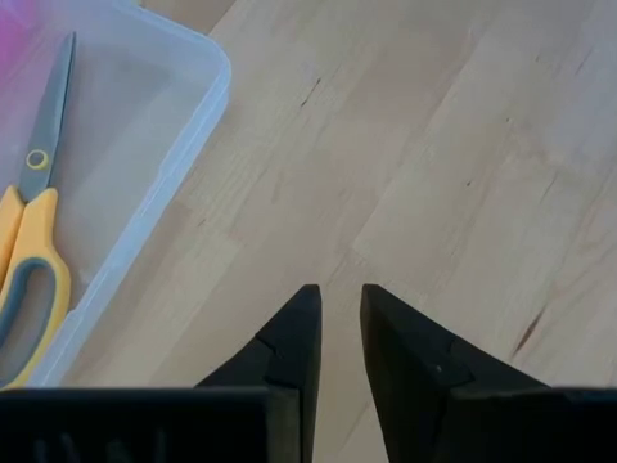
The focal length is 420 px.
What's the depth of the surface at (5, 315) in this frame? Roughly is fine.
19 centimetres
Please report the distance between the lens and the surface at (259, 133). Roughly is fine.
23 centimetres
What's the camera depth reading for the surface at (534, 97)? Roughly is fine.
24 centimetres
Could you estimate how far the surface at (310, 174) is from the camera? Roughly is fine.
23 centimetres
